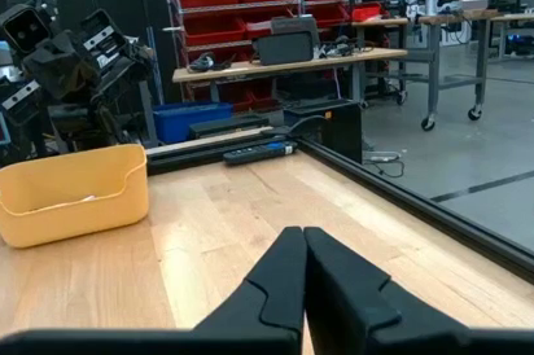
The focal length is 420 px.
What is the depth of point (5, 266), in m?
0.485
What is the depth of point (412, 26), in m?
3.594
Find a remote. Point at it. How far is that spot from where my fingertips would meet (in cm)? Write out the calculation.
Where the fingertips would meet: pixel (304, 241), depth ≈ 10.9 cm
Remote: pixel (275, 149), depth ≈ 75.8 cm
Forward = object depth - fingertip depth = 75.8 - 10.9 = 64.9 cm
Right of the fingertips ≈ 1.1 cm
Down from the fingertips ≈ -5.5 cm
Total distance = √(forward² + right² + down²) = √(64.9² + 1.1² + (-5.5)²) = 65.1 cm
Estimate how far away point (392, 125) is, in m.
4.063
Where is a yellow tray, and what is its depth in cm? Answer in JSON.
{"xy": [75, 204], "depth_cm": 51.6}
